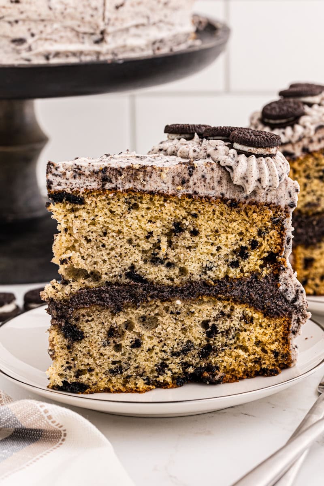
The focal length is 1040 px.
the vanilla cake layer at (165,344) size along longest axis: 0.108 m.
the dark chocolate filling layer at (191,290) distance from viewpoint: 0.467 m.
the dark chocolate filling layer at (191,290) max extent: 0.112 m.
depth to the vanilla cake layer at (165,344): 0.471 m.
